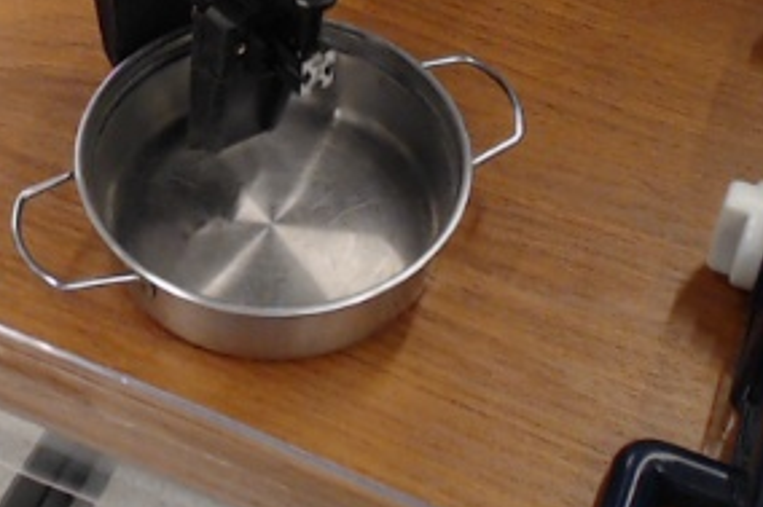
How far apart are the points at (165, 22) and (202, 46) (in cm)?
5.4
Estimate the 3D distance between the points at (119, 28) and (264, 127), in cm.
5.0
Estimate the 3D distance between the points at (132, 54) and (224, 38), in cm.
6.7
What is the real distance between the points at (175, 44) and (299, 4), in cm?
9.3
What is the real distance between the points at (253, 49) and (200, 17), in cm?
1.6
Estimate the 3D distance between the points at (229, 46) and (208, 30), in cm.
0.8
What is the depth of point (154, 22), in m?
0.46
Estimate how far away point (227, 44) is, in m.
0.40
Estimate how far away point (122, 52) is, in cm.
45.9
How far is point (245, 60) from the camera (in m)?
0.41
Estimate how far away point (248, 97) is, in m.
0.43
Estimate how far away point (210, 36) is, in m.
0.41
